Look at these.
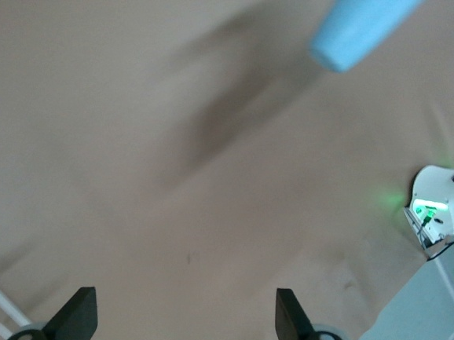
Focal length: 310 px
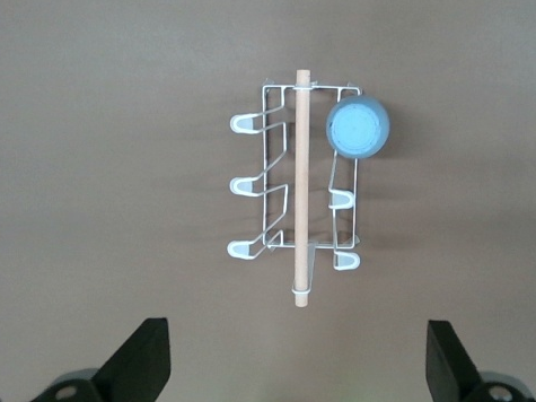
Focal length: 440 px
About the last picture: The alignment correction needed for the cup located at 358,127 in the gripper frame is 0.044 meters right and 0.092 meters up.
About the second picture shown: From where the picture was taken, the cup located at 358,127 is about 0.448 meters away.
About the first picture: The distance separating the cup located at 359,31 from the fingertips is 0.376 meters.
